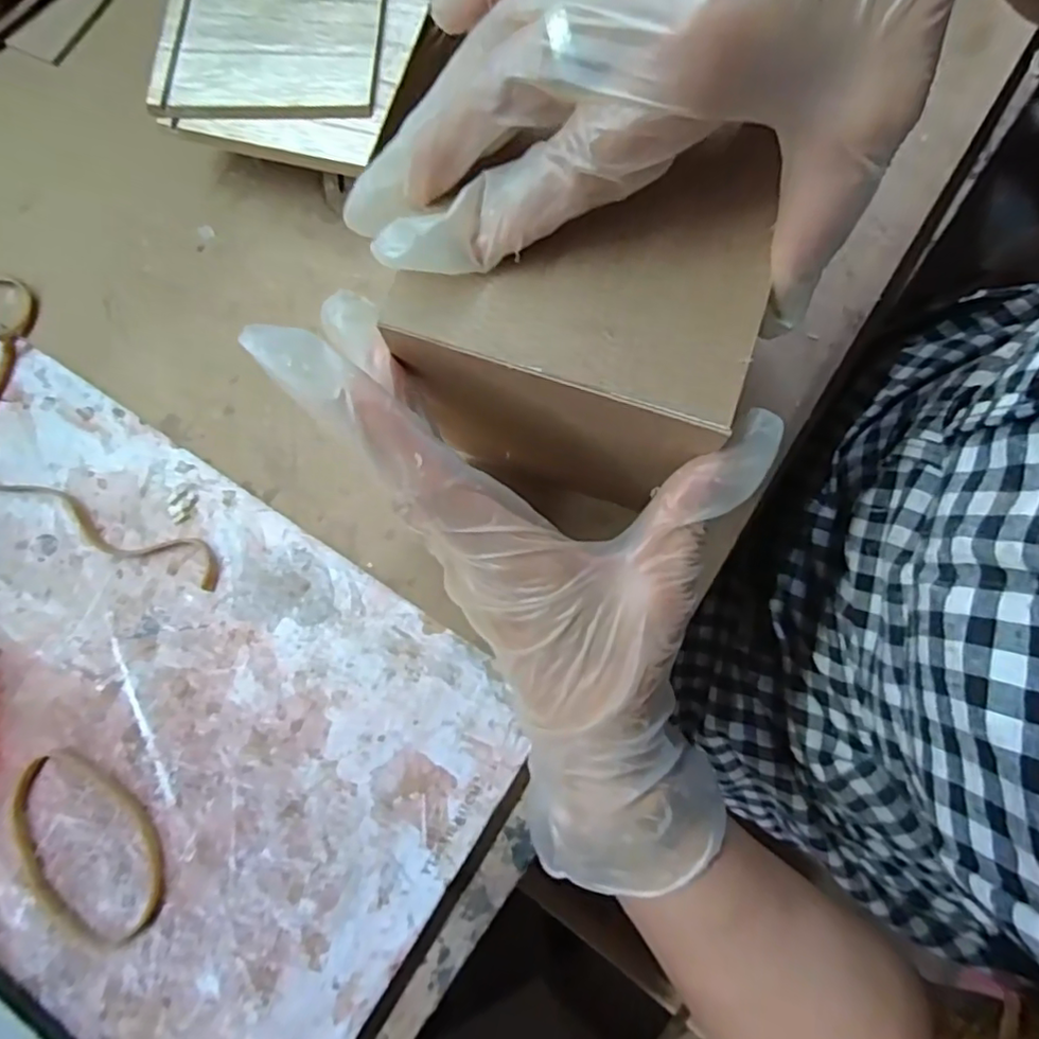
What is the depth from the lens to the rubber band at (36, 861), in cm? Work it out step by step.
Opposite edges: (87, 757), (88, 945)
Actual size parallel to the image plane ≈ 7.7 cm
Apparent size = √((88 − 87)² + (945 − 757)²) = 188 px
Focal length ≈ 630 px
Distance = focal length × actual size / apparent size = 630 × 7.7 / 188 = 25.8 cm
